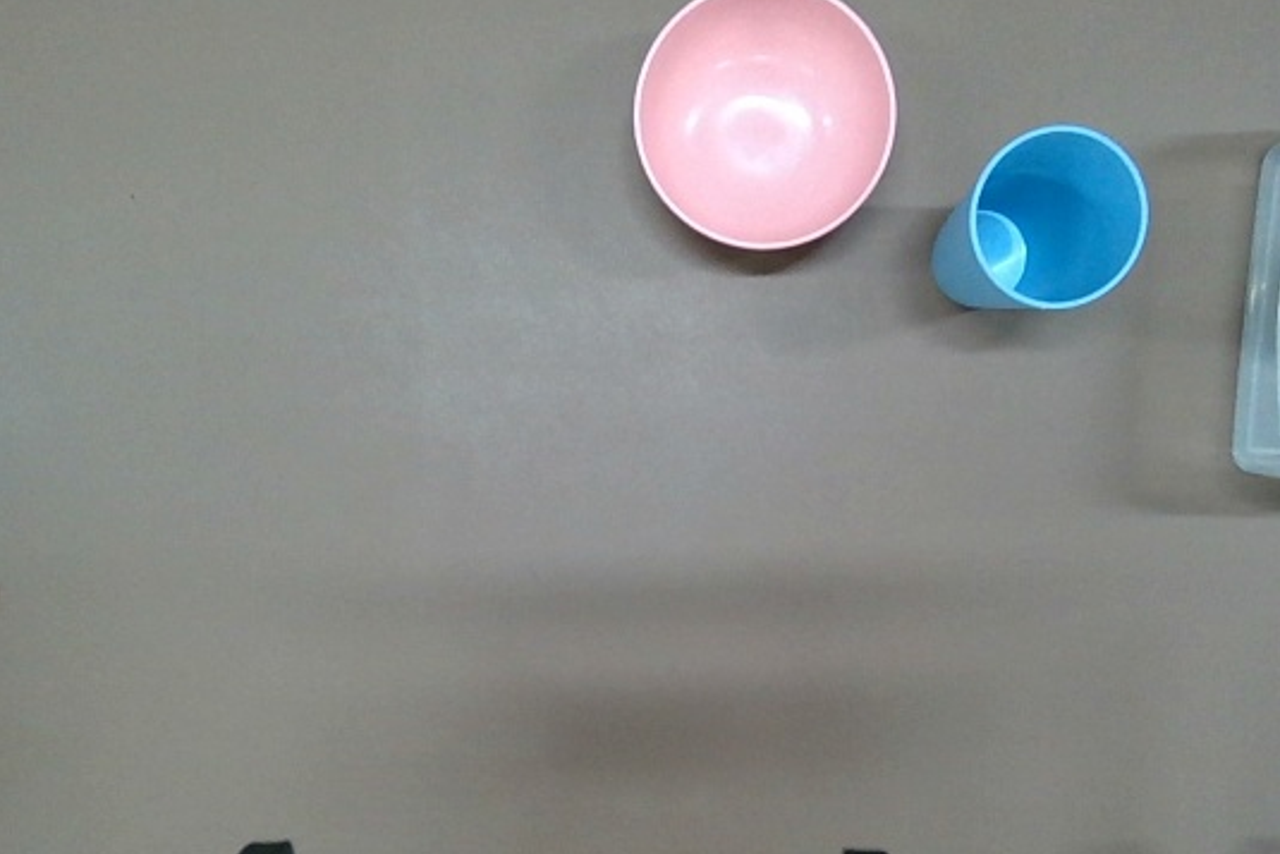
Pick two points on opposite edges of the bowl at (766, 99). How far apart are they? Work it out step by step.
Actual span ≈ 13.7 cm
Edge pixels: (635, 114), (896, 114)
Apparent span = 896 - 635 = 261 px
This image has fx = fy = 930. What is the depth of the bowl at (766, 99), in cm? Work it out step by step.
Depth = focal length × actual span / apparent span = 930 × 13.7 / 261 = 48.8 cm
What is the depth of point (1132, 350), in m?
0.54
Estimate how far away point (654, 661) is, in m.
0.56
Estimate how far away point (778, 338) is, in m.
0.54
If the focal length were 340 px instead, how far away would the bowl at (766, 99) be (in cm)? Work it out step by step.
Depth = focal length × actual span / apparent span = 340 × 13.7 / 261 = 17.8 cm
